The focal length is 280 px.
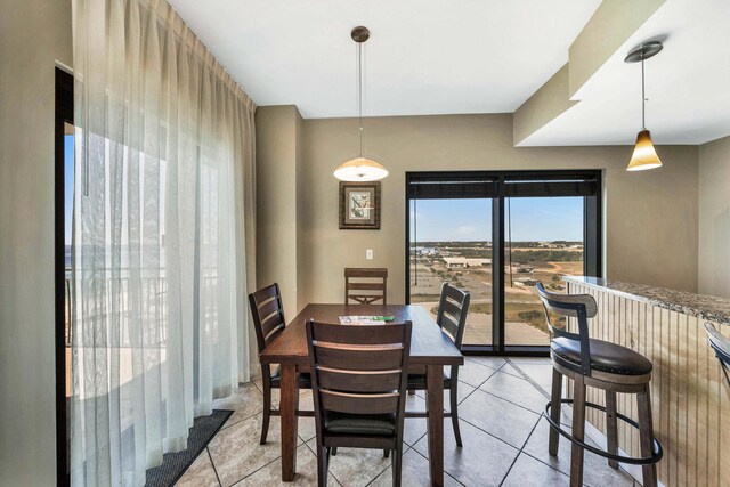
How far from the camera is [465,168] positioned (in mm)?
3279

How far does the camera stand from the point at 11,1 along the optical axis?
109 cm

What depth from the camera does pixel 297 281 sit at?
10.0ft

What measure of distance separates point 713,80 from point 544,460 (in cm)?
266

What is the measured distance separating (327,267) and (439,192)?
5.22 feet

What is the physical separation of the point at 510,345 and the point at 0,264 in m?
4.01

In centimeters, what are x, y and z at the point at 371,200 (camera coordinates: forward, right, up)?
(331, 7, 50)

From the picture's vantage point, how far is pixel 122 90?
1464 millimetres

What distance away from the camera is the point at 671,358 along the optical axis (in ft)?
4.70

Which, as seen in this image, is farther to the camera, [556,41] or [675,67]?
[556,41]

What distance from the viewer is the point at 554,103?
8.03 feet

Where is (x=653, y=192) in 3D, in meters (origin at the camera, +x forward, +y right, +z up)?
(3.12, 3.16, 0.56)

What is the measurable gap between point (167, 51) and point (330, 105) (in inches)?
60.3

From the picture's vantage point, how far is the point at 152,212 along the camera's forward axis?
1.64 m

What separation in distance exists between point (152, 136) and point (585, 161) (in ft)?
13.2

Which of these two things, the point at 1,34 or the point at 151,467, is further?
the point at 151,467

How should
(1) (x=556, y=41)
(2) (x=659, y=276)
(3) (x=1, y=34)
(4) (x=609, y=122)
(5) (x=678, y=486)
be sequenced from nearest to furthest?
(3) (x=1, y=34)
(5) (x=678, y=486)
(1) (x=556, y=41)
(4) (x=609, y=122)
(2) (x=659, y=276)

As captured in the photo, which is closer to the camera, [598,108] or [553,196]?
[598,108]

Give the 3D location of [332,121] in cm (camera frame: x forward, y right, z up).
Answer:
(334, -38, 143)

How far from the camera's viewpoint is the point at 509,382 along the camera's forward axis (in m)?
2.73

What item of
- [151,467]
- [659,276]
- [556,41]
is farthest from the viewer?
[659,276]

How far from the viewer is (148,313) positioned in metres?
1.62

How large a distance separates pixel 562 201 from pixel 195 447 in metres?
4.14
